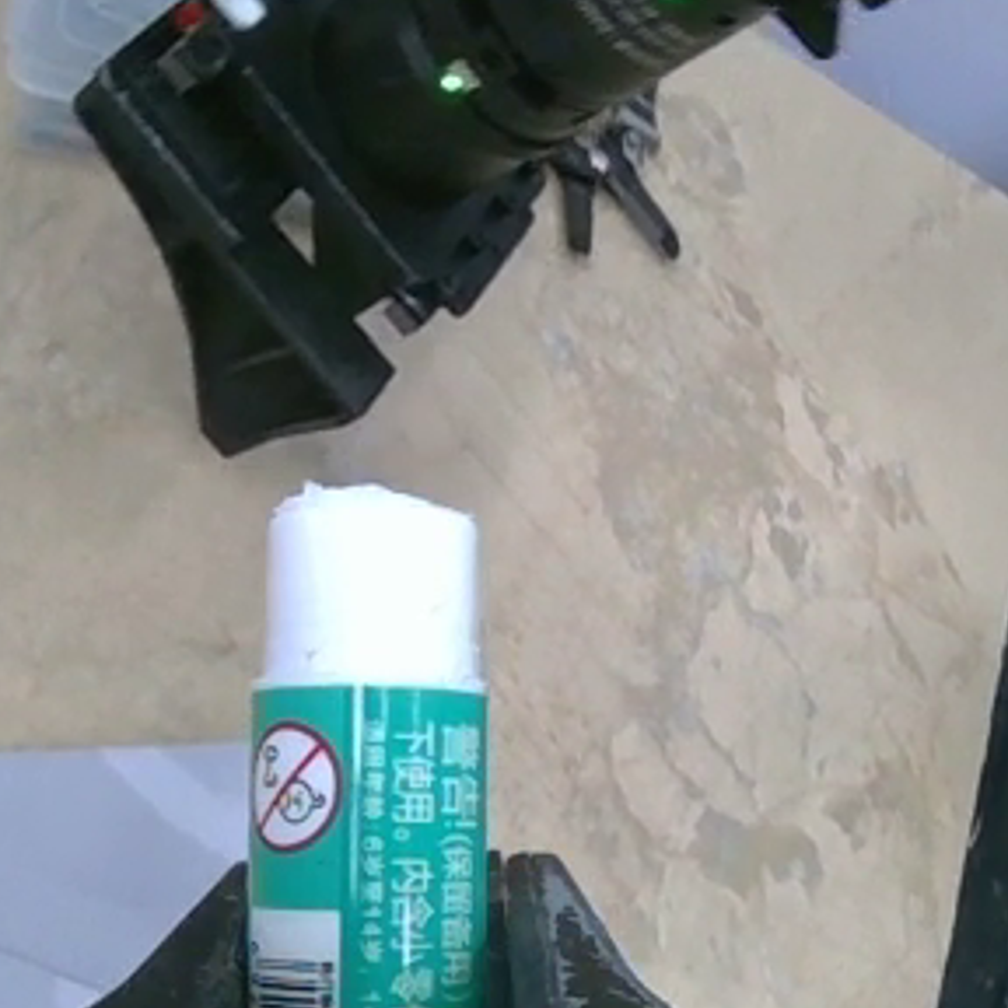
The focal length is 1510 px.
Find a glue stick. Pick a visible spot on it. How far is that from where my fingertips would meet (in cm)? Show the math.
Where the fingertips would meet: at (404, 880), depth ≈ 14.8 cm
Glue stick: at (365, 848), depth ≈ 11.5 cm
Ahead = object depth - fingertip depth = 11.5 - 14.8 = -3.3 cm
Right of the fingertips ≈ -0.1 cm
Down from the fingertips ≈ -0.8 cm
Distance = √(ahead² + right² + down²) = √((-3.3)² + (-0.1)² + (-0.8)²) = 3.4 cm
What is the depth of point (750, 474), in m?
0.566
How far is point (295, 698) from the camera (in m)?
0.119
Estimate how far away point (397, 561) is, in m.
0.119
